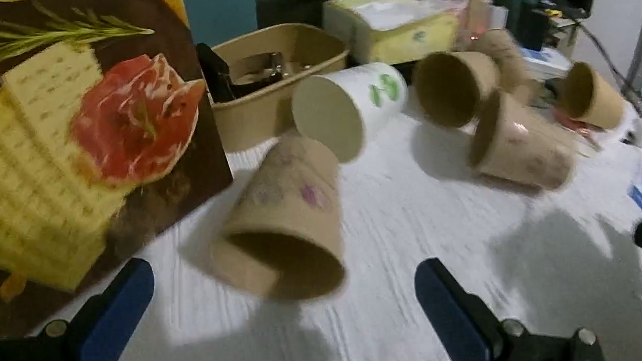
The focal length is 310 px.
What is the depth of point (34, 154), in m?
0.12
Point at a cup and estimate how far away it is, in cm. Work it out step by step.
Pixel: (341, 109)
Edge pixels: (320, 75), (379, 131)
Apparent size = sqrt((379 - 320)**2 + (131 - 75)**2) = 81 px
Physical size ~ 6.0 cm
Depth = focal length * physical size / apparent size = 310 * 6.0 / 81 = 23.0 cm
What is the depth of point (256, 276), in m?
0.18
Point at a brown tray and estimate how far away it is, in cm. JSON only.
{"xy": [256, 116], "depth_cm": 25.4}
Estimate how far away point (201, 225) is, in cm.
22.3
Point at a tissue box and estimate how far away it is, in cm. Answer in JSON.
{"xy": [386, 29], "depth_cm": 23.9}
